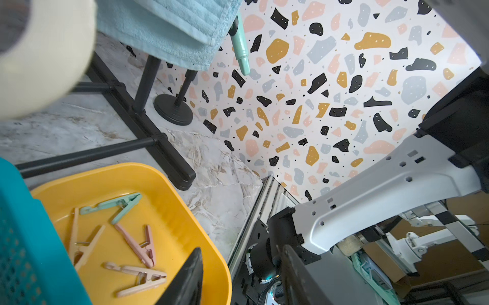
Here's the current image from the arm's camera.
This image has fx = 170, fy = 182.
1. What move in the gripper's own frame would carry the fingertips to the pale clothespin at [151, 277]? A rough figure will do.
left 13 cm, then down 16 cm, then forward 8 cm
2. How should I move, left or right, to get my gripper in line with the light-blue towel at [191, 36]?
left
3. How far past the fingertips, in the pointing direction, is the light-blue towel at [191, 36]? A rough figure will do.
roughly 20 cm
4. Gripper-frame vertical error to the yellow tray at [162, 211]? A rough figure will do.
down 12 cm
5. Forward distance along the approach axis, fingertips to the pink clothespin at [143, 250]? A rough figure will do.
roughly 10 cm
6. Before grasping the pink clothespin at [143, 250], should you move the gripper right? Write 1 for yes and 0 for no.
0
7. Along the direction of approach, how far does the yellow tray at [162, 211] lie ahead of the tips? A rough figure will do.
roughly 16 cm
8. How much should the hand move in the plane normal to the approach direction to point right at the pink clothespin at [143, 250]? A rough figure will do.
left 14 cm, then down 14 cm
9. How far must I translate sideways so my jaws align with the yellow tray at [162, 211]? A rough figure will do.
left 14 cm
